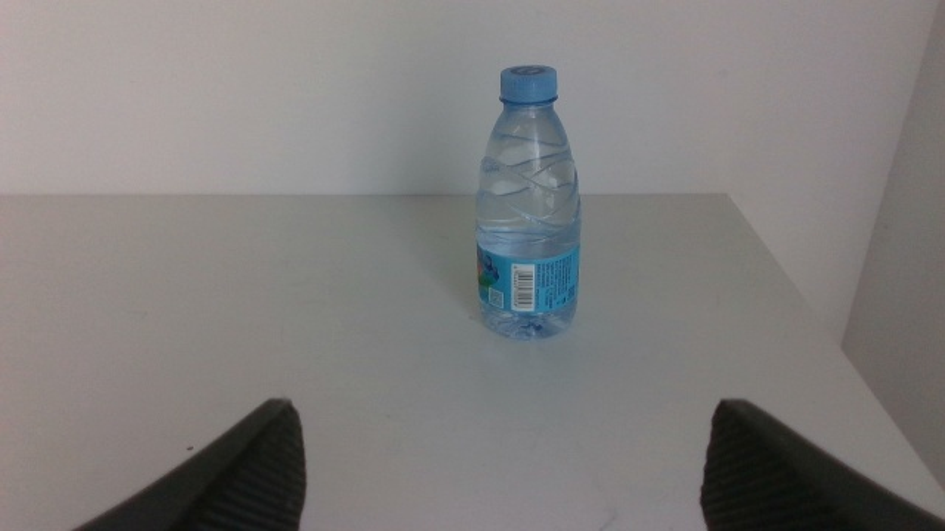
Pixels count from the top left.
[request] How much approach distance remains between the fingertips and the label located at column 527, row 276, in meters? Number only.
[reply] 0.258
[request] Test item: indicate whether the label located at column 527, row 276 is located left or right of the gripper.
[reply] right
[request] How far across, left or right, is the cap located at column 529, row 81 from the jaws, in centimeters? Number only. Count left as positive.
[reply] -2.3
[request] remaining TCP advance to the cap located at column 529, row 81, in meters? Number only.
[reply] 0.260
